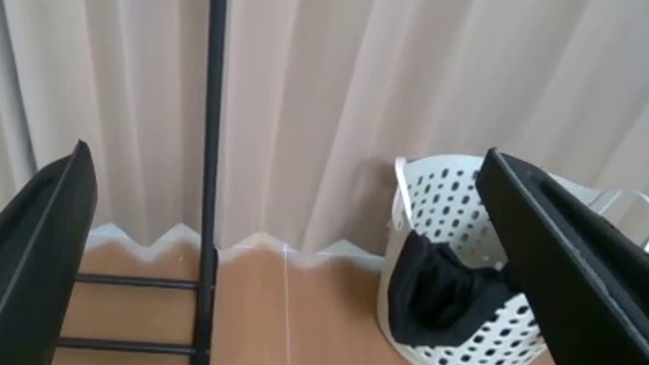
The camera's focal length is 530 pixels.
[INFO] which farther pixel (464,308) vs pixel (407,175): pixel (407,175)
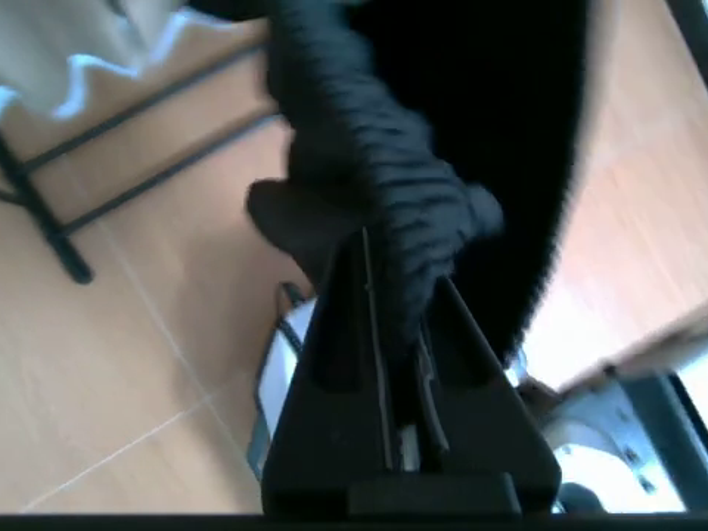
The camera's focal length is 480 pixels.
[INFO] which farther pixel (680,447) vs pixel (15,311): pixel (15,311)
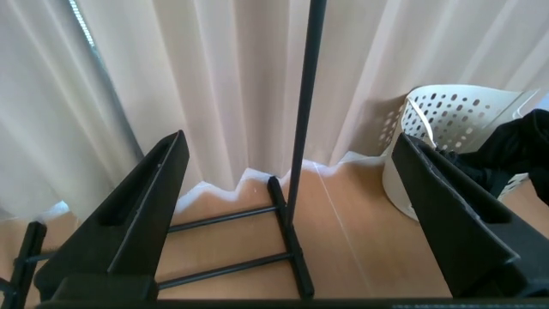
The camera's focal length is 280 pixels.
[INFO] which farther pixel (313,221) vs pixel (340,288): pixel (313,221)
